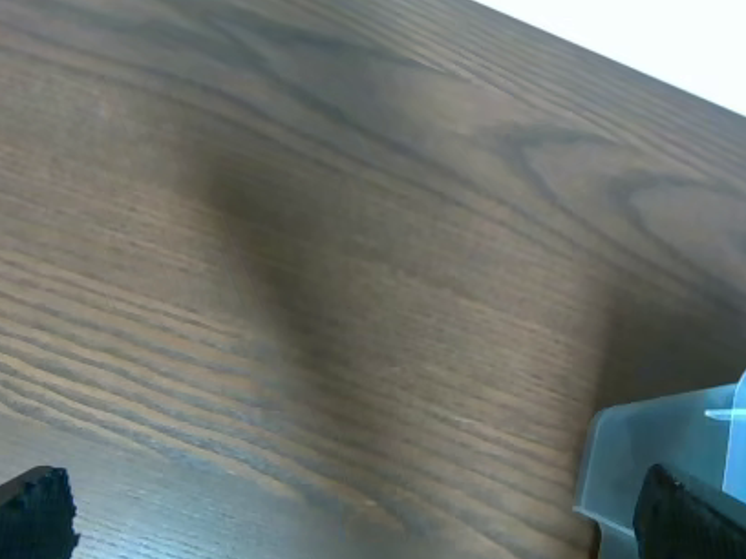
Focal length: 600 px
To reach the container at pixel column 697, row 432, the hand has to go right.
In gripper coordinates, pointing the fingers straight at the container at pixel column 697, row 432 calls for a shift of 6.3 in to the right and 4.1 in down.
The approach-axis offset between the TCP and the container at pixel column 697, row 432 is 5.5 in.
